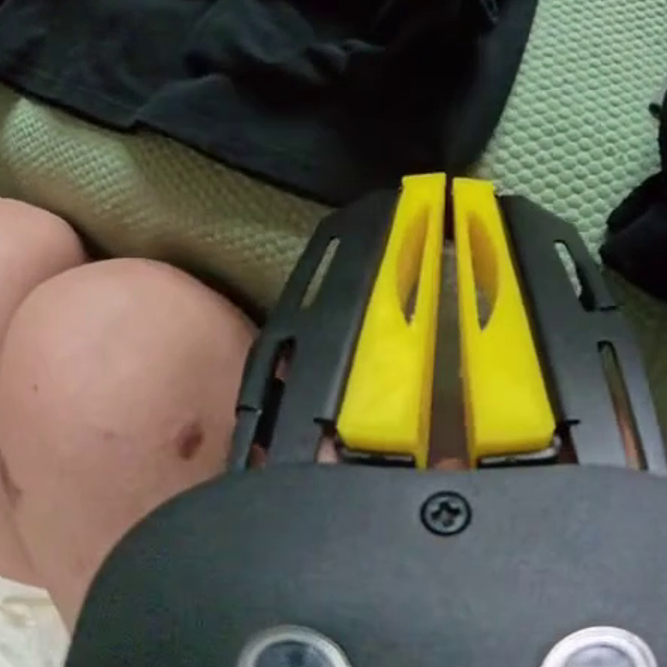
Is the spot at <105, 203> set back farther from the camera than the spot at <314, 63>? Yes
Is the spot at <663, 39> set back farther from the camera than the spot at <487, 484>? Yes
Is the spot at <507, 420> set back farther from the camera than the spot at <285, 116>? No
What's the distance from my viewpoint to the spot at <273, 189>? 19.4 centimeters
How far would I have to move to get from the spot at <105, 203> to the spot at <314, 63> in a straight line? 15.5 centimeters
